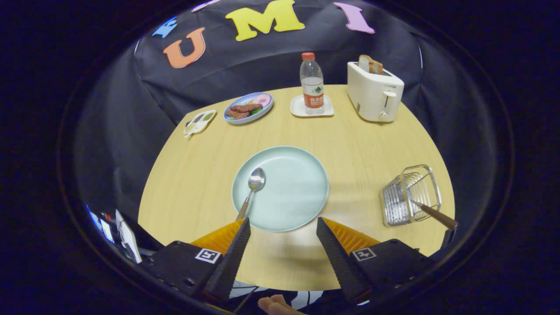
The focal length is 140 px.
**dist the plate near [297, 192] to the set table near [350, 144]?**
19.8 centimeters.

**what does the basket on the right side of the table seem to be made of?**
metal wire

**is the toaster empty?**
no, there's bread in it

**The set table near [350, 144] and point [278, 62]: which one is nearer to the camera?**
The set table near [350, 144].

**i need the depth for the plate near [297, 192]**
29.0 centimeters.

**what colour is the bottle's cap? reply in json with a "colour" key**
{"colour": "red"}

